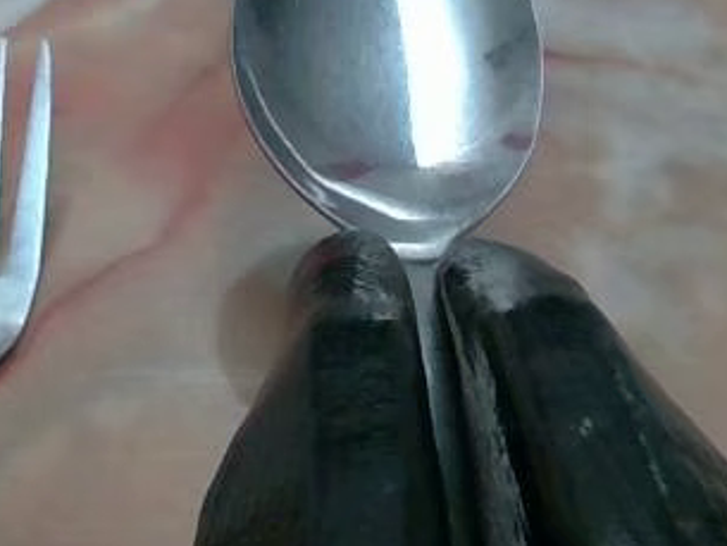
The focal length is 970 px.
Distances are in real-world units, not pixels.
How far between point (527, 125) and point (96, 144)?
0.226 ft

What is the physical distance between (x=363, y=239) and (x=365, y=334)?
0.105ft

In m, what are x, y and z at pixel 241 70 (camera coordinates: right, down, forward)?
(-0.017, -0.027, 0.127)

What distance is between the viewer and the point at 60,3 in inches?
6.84

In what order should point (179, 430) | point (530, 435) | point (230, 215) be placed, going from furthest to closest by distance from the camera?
point (230, 215), point (179, 430), point (530, 435)

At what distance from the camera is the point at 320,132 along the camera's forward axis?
0.416 feet

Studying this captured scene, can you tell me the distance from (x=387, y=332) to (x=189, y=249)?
0.227ft

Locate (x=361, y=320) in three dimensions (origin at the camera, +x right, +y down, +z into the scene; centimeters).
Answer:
(0.0, 0.4, 8.1)

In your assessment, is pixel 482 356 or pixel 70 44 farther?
pixel 70 44

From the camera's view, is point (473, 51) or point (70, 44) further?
point (70, 44)

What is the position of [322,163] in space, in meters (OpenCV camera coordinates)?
(-0.006, -0.015, 0.127)

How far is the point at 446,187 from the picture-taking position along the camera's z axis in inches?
5.06

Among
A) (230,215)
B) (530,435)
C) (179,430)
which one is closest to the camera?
(530,435)

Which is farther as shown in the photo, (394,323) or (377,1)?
(377,1)

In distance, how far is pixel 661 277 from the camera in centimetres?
15.1

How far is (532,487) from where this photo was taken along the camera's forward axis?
0.065 meters

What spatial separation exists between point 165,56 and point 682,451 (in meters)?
0.127

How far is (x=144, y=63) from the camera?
16.6 cm

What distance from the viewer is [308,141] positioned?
0.417 feet

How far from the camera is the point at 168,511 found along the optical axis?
0.117m

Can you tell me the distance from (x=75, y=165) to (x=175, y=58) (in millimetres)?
32

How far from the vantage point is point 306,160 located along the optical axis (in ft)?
0.419

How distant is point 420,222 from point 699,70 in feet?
0.297
